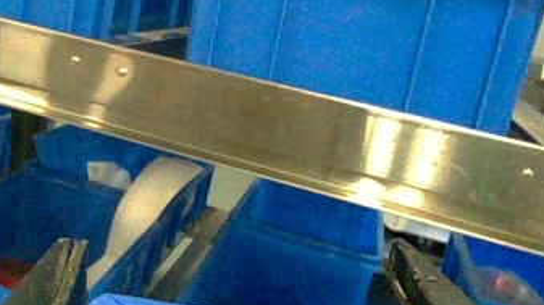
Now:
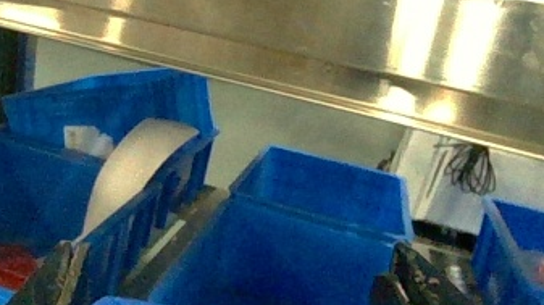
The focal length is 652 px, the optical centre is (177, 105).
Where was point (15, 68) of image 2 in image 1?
hidden
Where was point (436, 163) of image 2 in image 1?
hidden
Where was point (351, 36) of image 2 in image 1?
[315, 141]
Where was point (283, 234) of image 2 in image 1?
[274, 255]
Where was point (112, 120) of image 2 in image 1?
[129, 157]
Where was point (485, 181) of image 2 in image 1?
hidden
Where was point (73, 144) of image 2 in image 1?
[95, 177]
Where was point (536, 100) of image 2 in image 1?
[439, 188]
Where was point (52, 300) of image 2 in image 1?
on the gripper
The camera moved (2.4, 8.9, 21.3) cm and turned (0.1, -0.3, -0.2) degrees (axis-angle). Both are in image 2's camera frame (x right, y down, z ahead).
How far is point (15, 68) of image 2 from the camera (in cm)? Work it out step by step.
Match in image 1: hidden, so can't triangulate
Depth ≈ 152.2 cm
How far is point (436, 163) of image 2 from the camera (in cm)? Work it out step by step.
Match in image 1: hidden, so can't triangulate
Depth ≈ 172.0 cm
